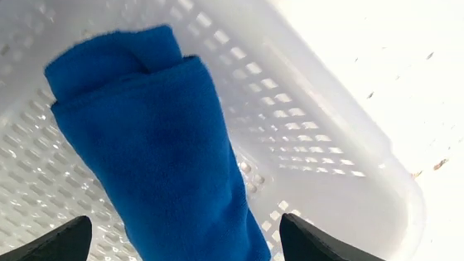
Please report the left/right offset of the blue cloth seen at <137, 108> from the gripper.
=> Seen from the wrist camera, the blue cloth seen at <137, 108> is offset from the fingertips by 0.024 meters left.
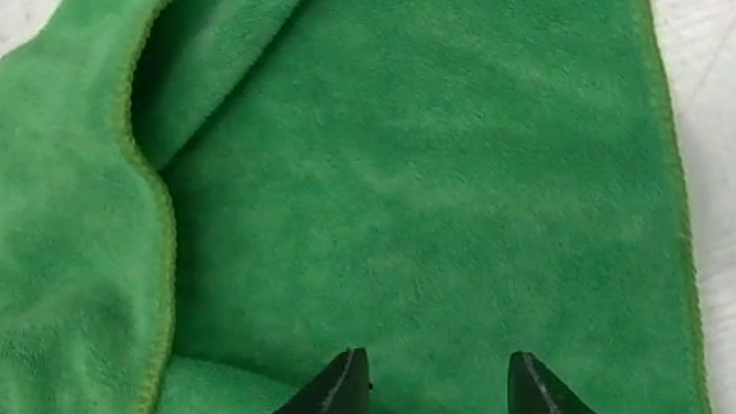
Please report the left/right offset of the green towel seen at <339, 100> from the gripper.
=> Seen from the wrist camera, the green towel seen at <339, 100> is offset from the fingertips by 0.031 meters left.
